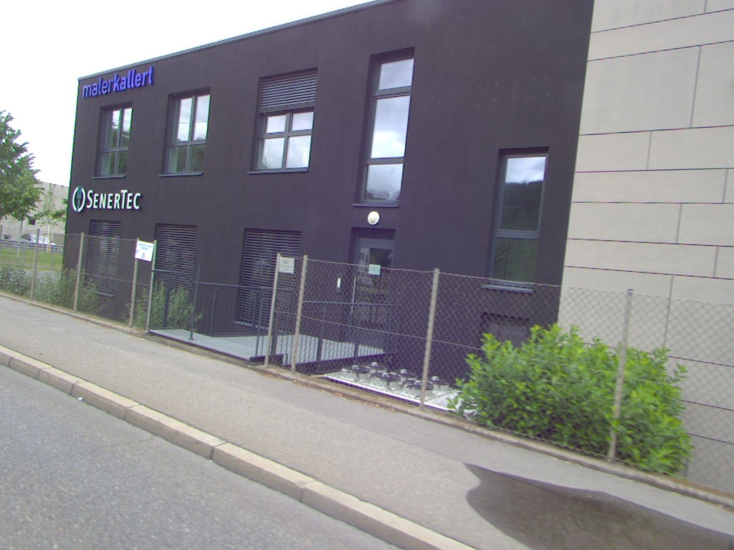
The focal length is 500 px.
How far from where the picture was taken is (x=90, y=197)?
1757cm

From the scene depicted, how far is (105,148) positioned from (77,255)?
9220mm

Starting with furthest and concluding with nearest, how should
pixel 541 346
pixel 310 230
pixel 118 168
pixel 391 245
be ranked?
pixel 118 168
pixel 310 230
pixel 391 245
pixel 541 346

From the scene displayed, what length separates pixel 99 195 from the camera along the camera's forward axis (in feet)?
56.7

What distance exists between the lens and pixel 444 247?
9.82 m

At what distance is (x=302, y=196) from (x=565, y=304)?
21.5 ft

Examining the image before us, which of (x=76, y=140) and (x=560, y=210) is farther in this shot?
(x=76, y=140)

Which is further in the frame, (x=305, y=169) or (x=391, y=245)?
(x=305, y=169)

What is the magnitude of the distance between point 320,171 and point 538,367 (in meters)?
7.95

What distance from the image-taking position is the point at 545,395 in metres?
4.95

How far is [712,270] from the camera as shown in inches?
290

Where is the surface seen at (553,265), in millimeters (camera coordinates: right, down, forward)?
(3252, -155, 8642)

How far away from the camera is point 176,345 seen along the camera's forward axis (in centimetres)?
806

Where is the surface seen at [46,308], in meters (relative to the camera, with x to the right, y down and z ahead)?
(-6.84, 0.69, 10.63)

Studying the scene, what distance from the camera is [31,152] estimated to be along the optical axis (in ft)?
102

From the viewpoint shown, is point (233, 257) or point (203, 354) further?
point (233, 257)

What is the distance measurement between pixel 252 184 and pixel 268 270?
3070 mm

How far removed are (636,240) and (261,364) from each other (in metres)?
6.16

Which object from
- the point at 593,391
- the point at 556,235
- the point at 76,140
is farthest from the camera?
the point at 76,140

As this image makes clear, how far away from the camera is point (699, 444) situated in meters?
7.27

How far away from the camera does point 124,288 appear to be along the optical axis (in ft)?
29.7

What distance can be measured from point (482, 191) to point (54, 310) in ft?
29.8

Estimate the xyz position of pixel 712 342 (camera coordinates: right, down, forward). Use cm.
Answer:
(514, 97, 731)
